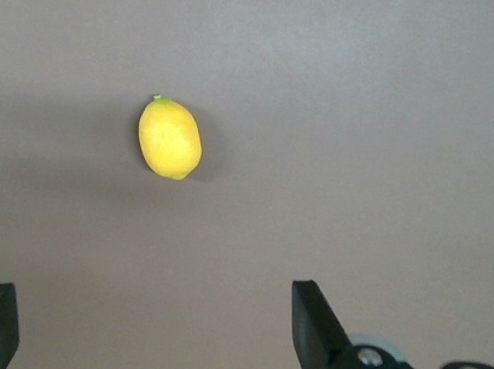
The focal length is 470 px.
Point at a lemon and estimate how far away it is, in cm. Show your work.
Location: (168, 134)
Endpoints: (170, 99), (170, 177)
Size in the image = 177 - 99 = 78 px
True size ~ 8.1 cm
Depth = focal length * true size / size in the image = 470 * 8.1 / 78 = 48.8 cm
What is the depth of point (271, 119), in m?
0.503
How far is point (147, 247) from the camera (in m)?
0.523
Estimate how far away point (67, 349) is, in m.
0.540
